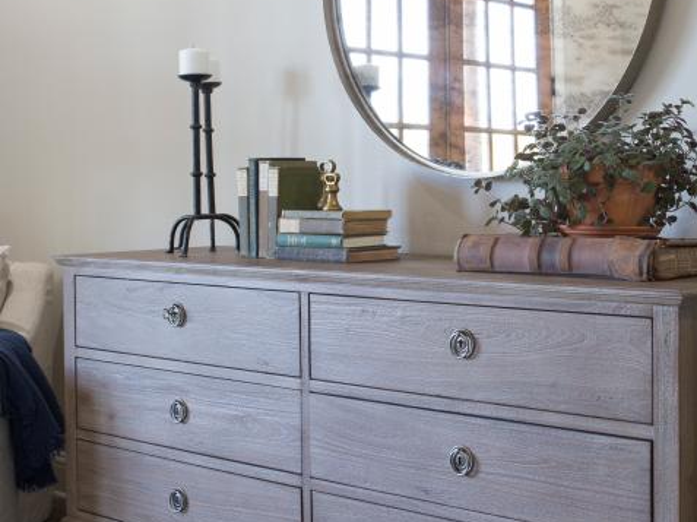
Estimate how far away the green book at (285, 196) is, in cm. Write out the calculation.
Opposite edges: (272, 158), (272, 257)
True size ≈ 22.1 cm
Size in pixels = 257 - 158 = 99 px
Focal length ≈ 1210 px
Depth = focal length * true size / size in pixels = 1210 * 22.1 / 99 = 270.1 cm
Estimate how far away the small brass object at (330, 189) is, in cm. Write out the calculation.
Opposite edges: (328, 160), (330, 212)
True size ≈ 11.6 cm
Size in pixels = sqrt((330 - 328)^2 + (212 - 160)^2) = 52 px
Depth = focal length * true size / size in pixels = 1210 * 11.6 / 52 = 269.9 cm
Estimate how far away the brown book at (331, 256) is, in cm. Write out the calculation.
Opposite edges: (276, 256), (400, 254)
True size ≈ 25.9 cm
Size in pixels = sqrt((400 - 276)^2 + (256 - 254)^2) = 124 px
Depth = focal length * true size / size in pixels = 1210 * 25.9 / 124 = 252.7 cm
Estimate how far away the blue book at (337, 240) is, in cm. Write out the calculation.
Opposite edges: (277, 239), (385, 243)
True size ≈ 22.8 cm
Size in pixels = sqrt((385 - 277)^2 + (243 - 239)^2) = 108 px
Depth = focal length * true size / size in pixels = 1210 * 22.8 / 108 = 255.4 cm
